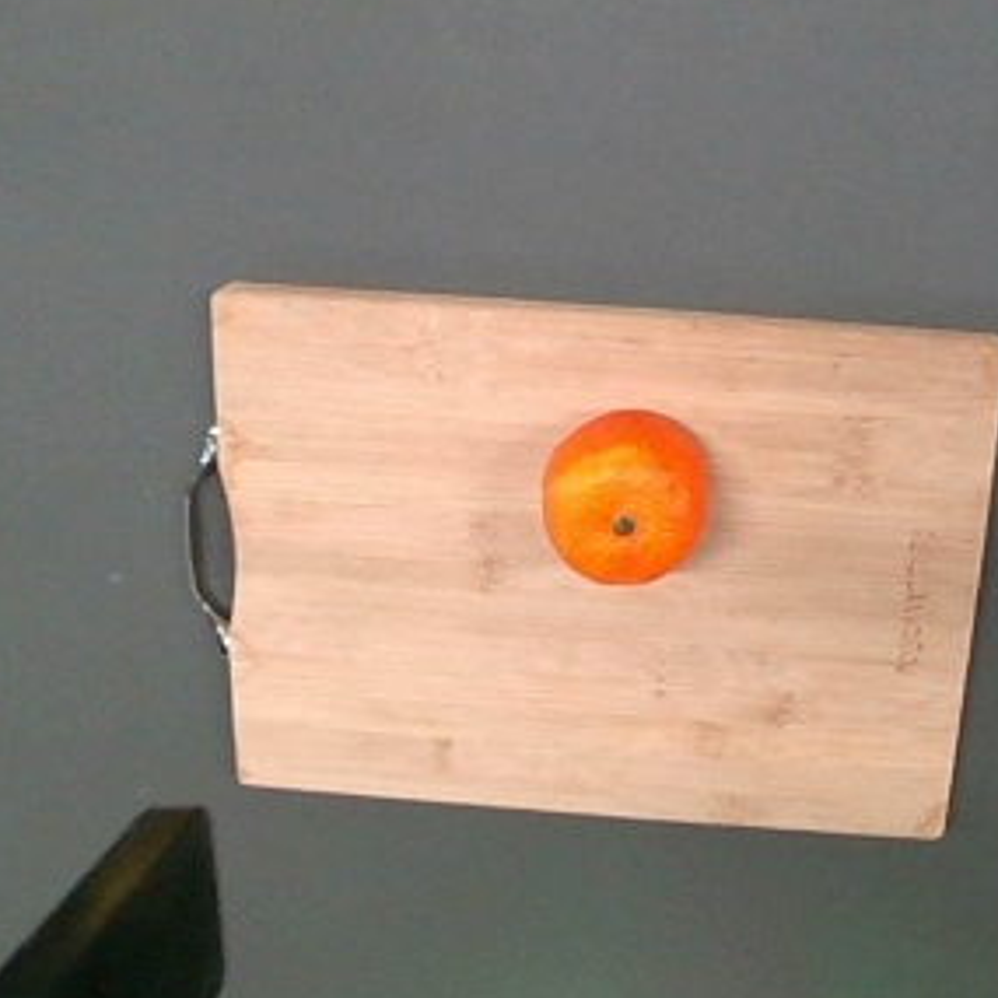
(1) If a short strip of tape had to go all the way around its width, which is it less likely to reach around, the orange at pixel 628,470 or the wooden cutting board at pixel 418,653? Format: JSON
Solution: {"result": "the wooden cutting board"}
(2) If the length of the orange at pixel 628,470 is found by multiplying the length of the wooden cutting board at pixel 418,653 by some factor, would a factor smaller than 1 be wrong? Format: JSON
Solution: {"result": "no"}
